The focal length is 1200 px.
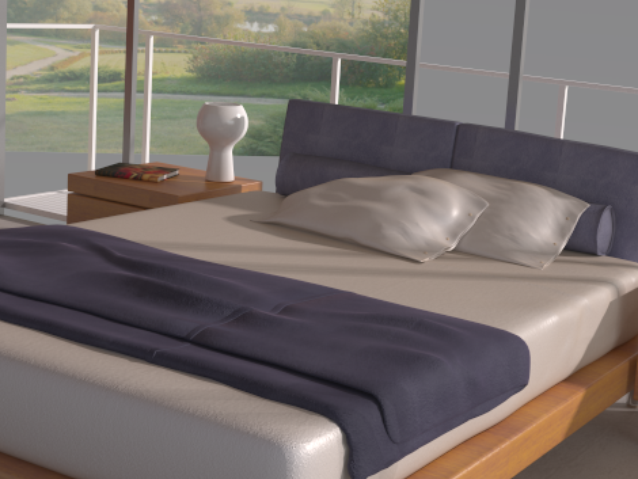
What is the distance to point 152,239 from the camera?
420 cm

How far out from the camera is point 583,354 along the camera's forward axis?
3780 mm

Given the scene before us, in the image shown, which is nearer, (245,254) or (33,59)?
(245,254)

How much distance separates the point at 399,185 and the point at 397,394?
67.1 inches

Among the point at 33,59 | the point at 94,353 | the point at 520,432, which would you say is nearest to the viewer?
the point at 94,353

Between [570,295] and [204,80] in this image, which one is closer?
[570,295]

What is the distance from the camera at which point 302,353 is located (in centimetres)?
296

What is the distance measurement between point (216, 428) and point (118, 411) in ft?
0.87

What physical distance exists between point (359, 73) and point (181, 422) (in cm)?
2274

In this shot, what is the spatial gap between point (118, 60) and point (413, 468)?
21533mm

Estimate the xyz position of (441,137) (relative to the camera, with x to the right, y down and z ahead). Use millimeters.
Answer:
(496, -411, 4828)

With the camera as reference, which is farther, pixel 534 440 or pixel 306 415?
pixel 534 440

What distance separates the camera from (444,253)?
167 inches

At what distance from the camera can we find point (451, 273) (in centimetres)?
395

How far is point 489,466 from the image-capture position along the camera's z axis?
3.16 m

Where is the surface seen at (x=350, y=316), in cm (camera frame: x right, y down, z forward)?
(9, 21, 327)

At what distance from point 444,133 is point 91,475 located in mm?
2436

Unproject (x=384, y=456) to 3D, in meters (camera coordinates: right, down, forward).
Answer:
(0.15, 0.49, 2.72)

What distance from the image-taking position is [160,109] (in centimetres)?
2414

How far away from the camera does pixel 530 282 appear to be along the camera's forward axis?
3.88 meters

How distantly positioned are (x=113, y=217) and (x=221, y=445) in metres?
2.06

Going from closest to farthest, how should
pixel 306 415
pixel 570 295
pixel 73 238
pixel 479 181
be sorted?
pixel 306 415 → pixel 570 295 → pixel 73 238 → pixel 479 181

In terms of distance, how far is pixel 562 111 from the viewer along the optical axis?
228 inches
